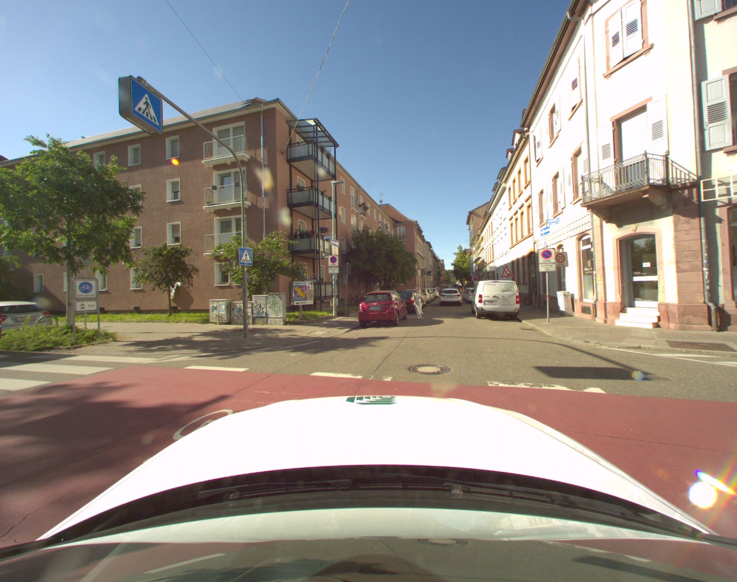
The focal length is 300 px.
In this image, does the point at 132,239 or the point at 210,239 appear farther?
the point at 210,239

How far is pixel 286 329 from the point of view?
12015 millimetres

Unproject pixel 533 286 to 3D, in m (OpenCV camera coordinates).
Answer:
(12.07, -0.37, 22.25)

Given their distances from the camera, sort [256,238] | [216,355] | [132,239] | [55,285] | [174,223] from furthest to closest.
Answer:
[55,285] → [174,223] → [256,238] → [132,239] → [216,355]

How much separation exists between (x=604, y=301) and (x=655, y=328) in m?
1.89

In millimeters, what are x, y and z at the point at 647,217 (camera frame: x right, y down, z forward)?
(8936, -2325, 9668)

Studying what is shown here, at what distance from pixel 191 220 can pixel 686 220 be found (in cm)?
2305

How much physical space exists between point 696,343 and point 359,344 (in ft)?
26.7

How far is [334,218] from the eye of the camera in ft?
69.6

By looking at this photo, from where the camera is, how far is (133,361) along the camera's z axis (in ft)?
24.4

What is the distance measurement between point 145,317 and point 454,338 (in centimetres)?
1815

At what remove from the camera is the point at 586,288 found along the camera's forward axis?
43.6ft

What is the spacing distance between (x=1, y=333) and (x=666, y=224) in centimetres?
1941

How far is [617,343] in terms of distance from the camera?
7.81m

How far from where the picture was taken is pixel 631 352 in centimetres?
678

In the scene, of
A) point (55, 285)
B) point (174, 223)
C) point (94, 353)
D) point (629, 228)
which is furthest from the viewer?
point (55, 285)

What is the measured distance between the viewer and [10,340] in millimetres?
8356

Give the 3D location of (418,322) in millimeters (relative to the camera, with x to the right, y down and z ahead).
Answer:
(2221, 1379, 13510)

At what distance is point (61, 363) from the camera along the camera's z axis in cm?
748

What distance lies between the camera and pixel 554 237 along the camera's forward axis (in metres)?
15.9

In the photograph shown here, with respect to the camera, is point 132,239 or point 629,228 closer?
point 629,228

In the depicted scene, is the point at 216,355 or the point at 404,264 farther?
the point at 404,264

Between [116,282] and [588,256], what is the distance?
28.3m
